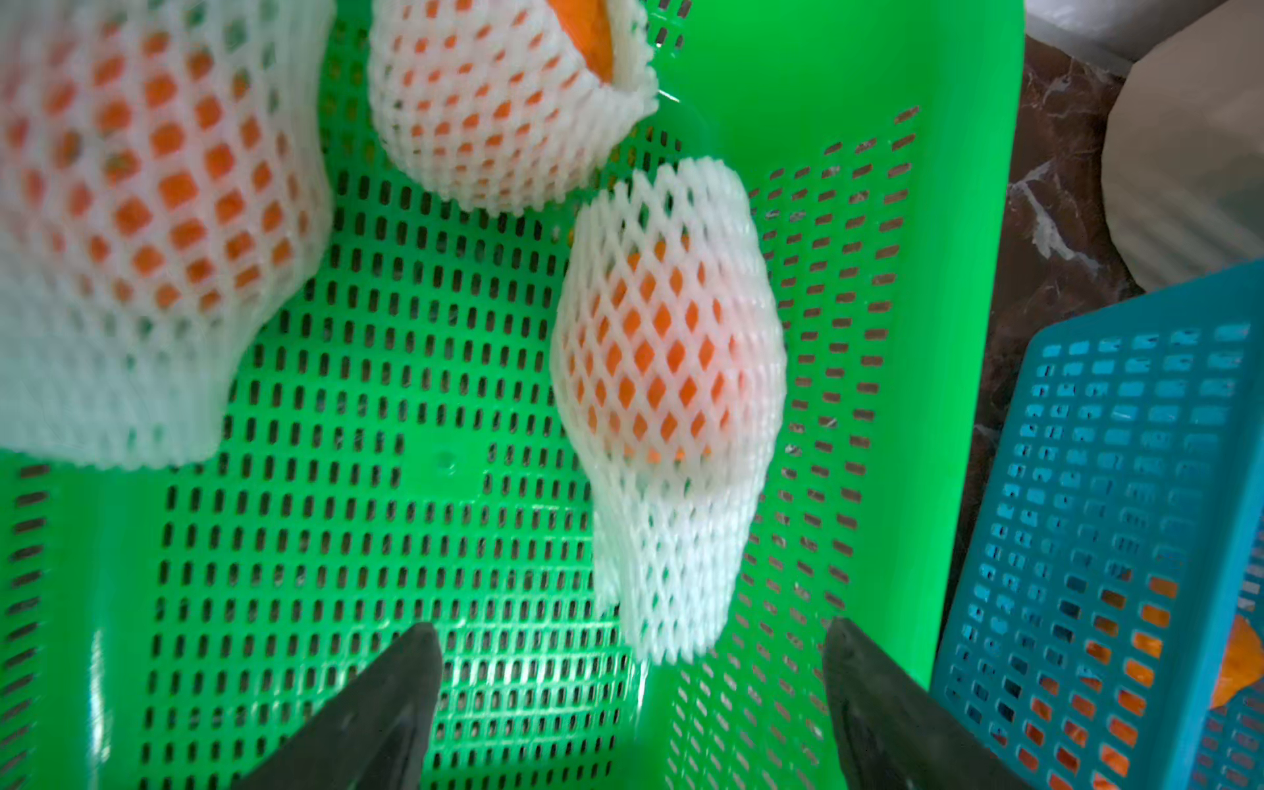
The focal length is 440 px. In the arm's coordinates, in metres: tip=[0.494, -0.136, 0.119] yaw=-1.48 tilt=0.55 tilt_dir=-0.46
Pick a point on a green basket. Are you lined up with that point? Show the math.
Green basket: at (204, 594)
Spot straight below the gripper: (563, 523)
Gap right in the picture ≈ -0.120 m
Gap up in the picture ≈ -0.012 m
Picture right, in the arm's axes = (cos(yaw), sin(yaw)) = (cos(-1.48), sin(-1.48)) = (0.091, -0.996)
Picture up, in the arm's axes = (-sin(yaw), cos(yaw)) = (0.996, 0.091)
Move = gap right × picture right + gap up × picture up = -0.120 × (0.091, -0.996) + (-0.012) × (0.996, 0.091) = (-0.023, 0.118) m
New position = tip + move = (0.494, -0.136) + (-0.023, 0.118) = (0.471, -0.018) m
Length of the move = √((-0.023)² + 0.118²) = 0.120 m
Lined up (within 0.02 m)? 0.120 ≥ 0.02, so no
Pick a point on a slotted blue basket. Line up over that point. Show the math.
Slotted blue basket: at (1116, 550)
Spot straight below the gripper: (563, 523)
Gap right in the picture ≈ 0.213 m
Gap up in the picture ≈ -0.009 m
Picture right, in the arm's axes = (cos(yaw), sin(yaw)) = (cos(-1.48), sin(-1.48)) = (0.091, -0.996)
Picture up, in the arm's axes = (-sin(yaw), cos(yaw)) = (0.996, 0.091)
Move = gap right × picture right + gap up × picture up = 0.213 × (0.091, -0.996) + (-0.009) × (0.996, 0.091) = (0.010, -0.213) m
New position = tip + move = (0.494, -0.136) + (0.010, -0.213) = (0.504, -0.349) m
Length of the move = √(0.010² + (-0.213)²) = 0.213 m
Already lined up (within 0.02 m)? 0.213 ≥ 0.02, so no
